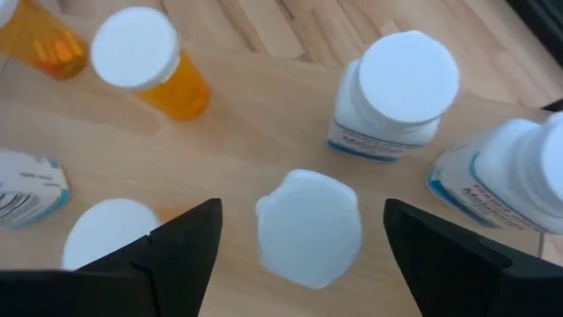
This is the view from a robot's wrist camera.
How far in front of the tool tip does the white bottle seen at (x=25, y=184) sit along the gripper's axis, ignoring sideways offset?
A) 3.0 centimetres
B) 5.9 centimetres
B
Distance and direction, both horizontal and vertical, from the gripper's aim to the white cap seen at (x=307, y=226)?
Right by 0.0 centimetres / down by 0.6 centimetres.
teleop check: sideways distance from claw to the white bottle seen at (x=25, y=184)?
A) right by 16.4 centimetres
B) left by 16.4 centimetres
B
